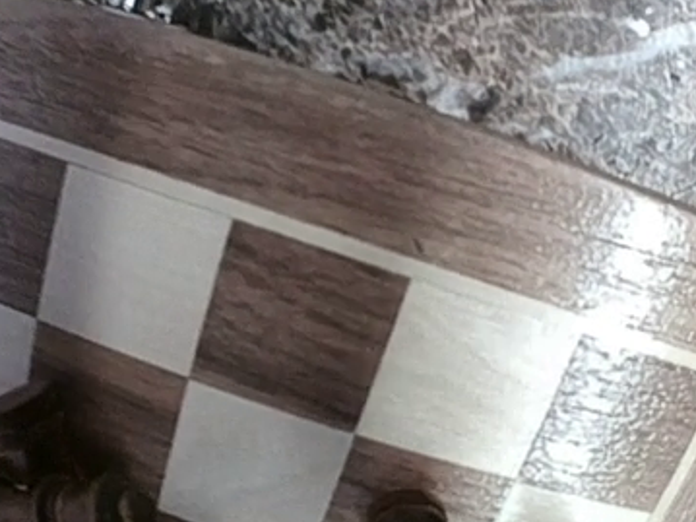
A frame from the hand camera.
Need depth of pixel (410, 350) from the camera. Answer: 110 mm
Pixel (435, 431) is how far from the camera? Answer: 113 mm
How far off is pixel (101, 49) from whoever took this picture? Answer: 101 mm
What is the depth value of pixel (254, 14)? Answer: 122 mm
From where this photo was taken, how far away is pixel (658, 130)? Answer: 122 mm
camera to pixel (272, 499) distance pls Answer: 118 mm
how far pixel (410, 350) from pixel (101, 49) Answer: 72 mm
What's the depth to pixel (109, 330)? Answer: 112 mm
